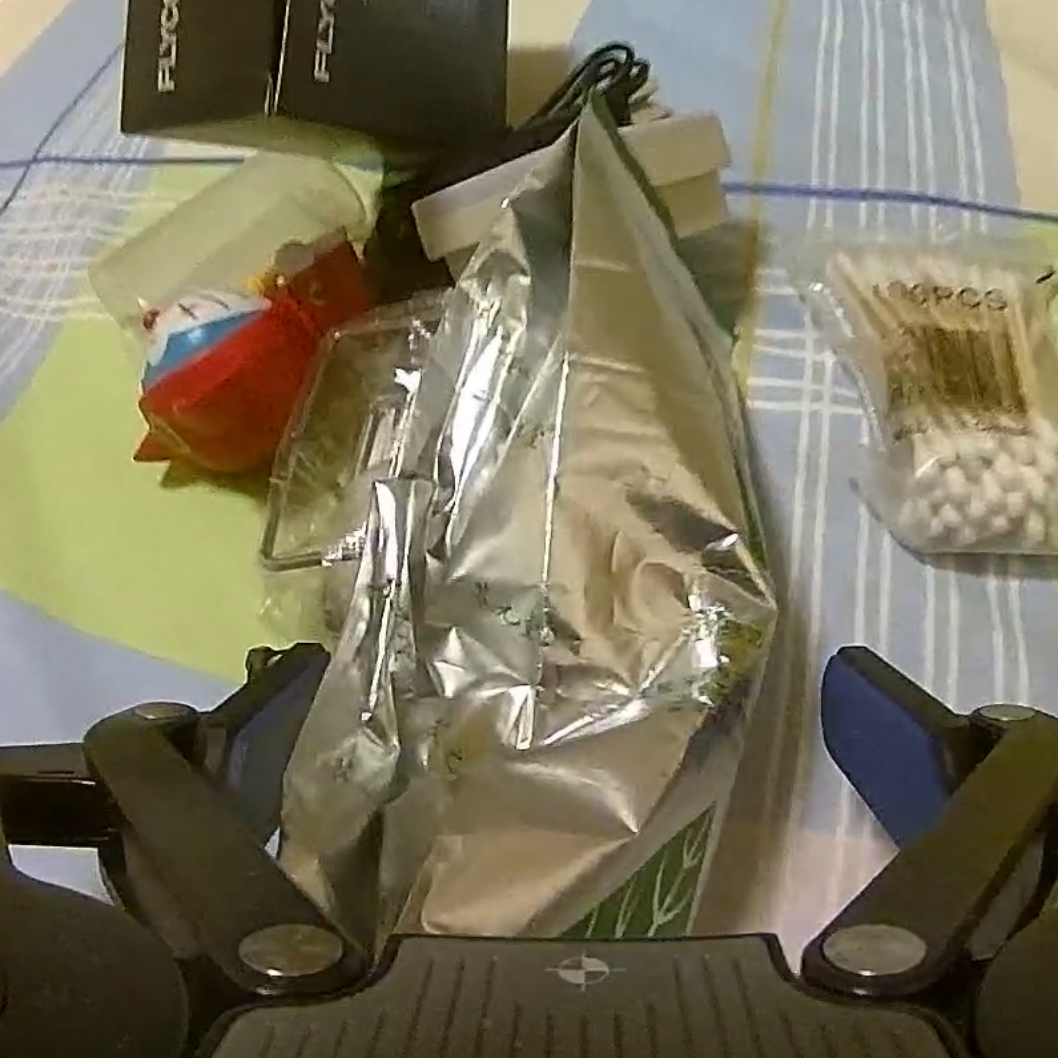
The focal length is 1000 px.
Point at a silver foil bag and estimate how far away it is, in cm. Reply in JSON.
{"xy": [529, 715], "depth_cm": 11.9}
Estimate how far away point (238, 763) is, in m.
0.098
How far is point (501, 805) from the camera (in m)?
0.113
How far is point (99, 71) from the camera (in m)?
0.385
